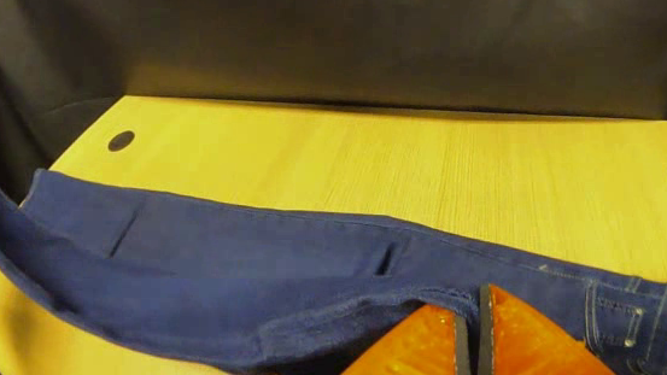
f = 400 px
The yellow table at (444, 174) has a depth from the camera of 45.8 centimetres.
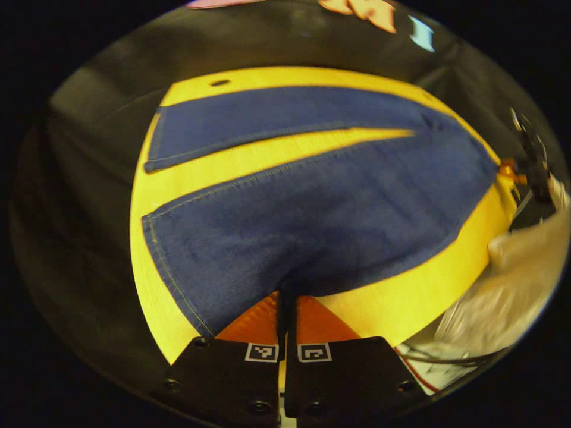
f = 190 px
The jeans at (313, 220) has a depth from the camera of 19.3 centimetres.
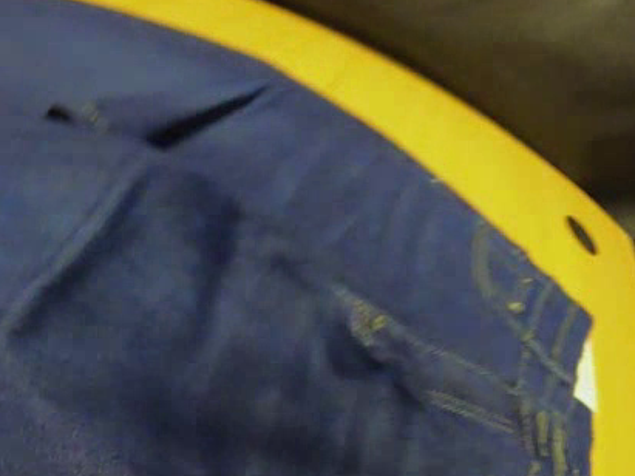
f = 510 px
The waist at (546, 475) has a depth from the camera of 25.1 centimetres.
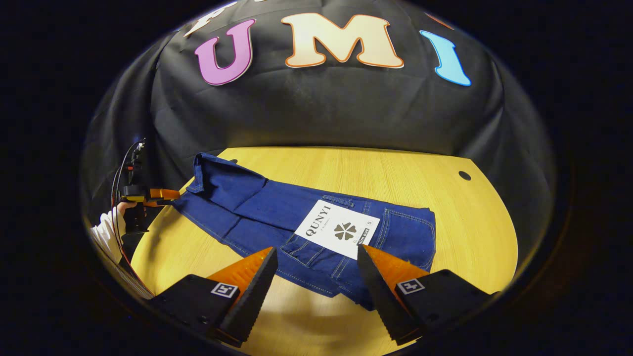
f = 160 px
The white paper tag at (339, 228) has a depth from the camera of 25.8 centimetres.
